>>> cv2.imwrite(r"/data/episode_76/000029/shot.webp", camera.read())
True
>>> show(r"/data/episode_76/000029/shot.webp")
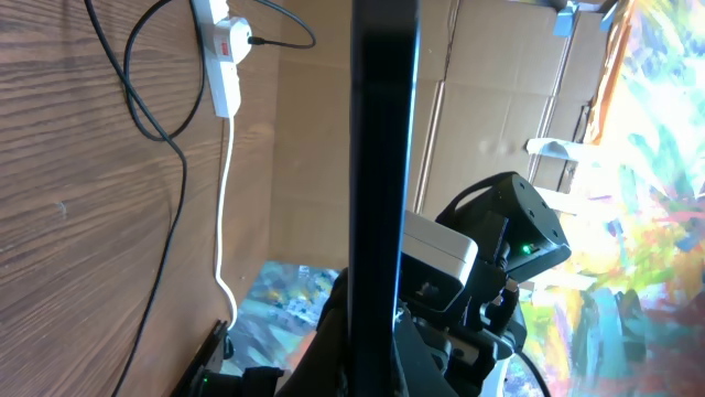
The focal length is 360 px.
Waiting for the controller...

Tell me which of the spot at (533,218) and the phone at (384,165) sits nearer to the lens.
The phone at (384,165)
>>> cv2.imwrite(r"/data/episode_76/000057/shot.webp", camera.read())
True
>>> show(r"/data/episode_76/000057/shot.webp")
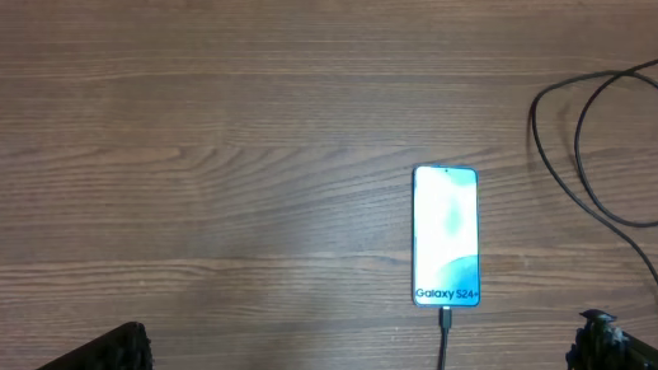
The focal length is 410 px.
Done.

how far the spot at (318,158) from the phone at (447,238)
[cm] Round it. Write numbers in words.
Seventeen centimetres
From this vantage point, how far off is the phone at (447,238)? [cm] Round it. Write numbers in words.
Forty-six centimetres
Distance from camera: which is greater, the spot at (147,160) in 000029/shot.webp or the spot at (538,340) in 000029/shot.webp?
The spot at (538,340) in 000029/shot.webp
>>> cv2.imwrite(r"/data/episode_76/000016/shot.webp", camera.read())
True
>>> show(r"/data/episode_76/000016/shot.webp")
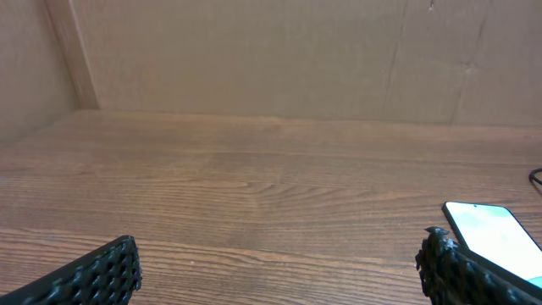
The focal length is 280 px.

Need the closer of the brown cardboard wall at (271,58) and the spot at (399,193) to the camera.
The spot at (399,193)
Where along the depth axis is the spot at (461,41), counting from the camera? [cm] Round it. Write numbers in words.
Fifty-one centimetres
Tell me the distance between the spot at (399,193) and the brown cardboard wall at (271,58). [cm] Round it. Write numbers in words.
Thirty-five centimetres
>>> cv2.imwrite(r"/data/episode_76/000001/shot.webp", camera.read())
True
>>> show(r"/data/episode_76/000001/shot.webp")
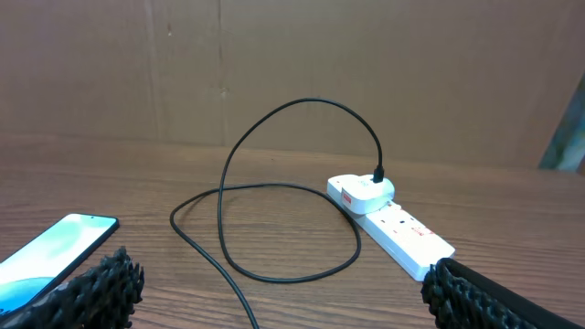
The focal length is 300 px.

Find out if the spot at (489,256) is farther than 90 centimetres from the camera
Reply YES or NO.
NO
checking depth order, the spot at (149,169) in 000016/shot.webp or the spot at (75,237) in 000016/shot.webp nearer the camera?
The spot at (75,237) in 000016/shot.webp
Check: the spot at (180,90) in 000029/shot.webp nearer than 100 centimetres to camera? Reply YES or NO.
YES
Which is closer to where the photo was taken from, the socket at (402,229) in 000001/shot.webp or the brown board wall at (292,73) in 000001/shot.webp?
The socket
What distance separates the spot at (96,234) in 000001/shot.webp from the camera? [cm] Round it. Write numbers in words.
Thirty-six centimetres
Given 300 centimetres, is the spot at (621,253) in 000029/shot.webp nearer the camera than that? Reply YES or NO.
YES
